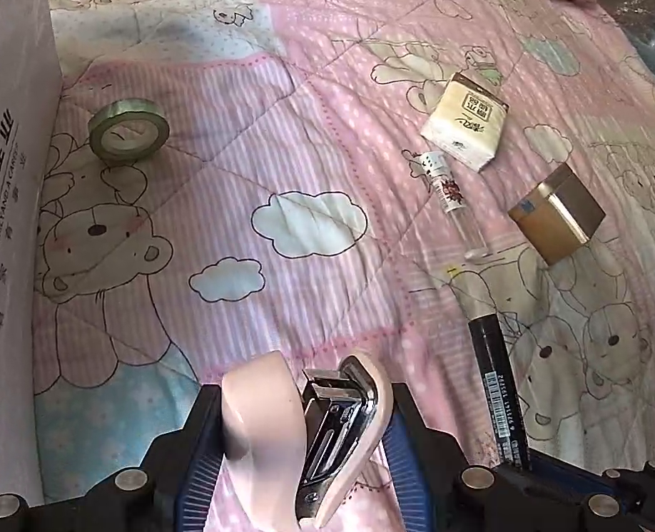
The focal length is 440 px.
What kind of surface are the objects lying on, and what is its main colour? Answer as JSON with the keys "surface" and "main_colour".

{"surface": "quilted fabric", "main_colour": "pink"}

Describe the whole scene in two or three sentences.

A gripper with black and blue fingers holds a pale pink stapler above a pink quilt printed with cartoon animals and clouds. Spread over the quilt are a roll of green tape, a small white packet, a small clear tube with a patterned label, a shiny brown and gold box and a black marker-like stick with a barcode. Part of a white object with dark printing stands along the left edge.

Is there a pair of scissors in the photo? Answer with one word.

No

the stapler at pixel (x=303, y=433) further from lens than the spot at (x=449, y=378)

Nope.

